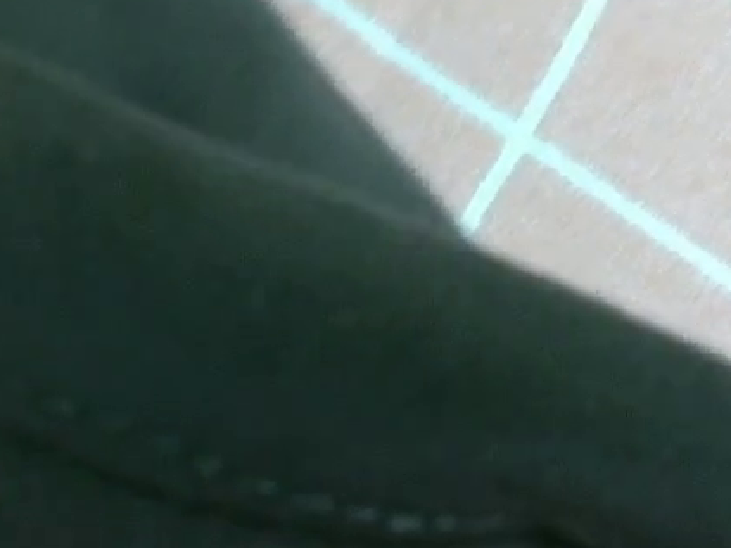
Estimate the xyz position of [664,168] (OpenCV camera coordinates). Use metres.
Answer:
(0.043, -0.015, 0.227)

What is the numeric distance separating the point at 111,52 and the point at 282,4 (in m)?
0.026

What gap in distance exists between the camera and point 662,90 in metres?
0.228

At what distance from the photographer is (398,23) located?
21.5 centimetres

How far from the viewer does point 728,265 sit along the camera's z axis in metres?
0.230

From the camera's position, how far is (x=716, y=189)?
23.0 centimetres

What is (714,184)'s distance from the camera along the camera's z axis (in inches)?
9.04

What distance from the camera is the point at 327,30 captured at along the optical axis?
0.211 meters

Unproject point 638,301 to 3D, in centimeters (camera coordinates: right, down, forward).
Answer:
(3.9, 0.4, 22.4)

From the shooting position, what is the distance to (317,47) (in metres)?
0.211

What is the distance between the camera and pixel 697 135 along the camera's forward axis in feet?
0.752

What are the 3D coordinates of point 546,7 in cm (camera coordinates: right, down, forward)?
(2.6, -3.8, 22.3)

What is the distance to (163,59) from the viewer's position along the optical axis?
0.657 ft
